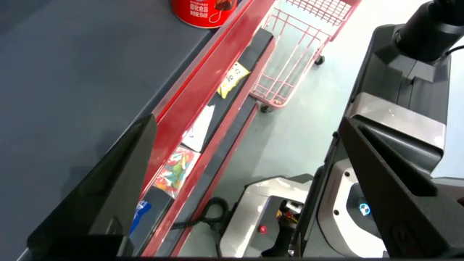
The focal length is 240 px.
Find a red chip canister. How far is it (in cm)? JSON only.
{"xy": [205, 14], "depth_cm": 22.2}
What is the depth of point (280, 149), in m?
1.235
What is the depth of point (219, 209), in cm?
103.3
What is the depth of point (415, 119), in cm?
37.6
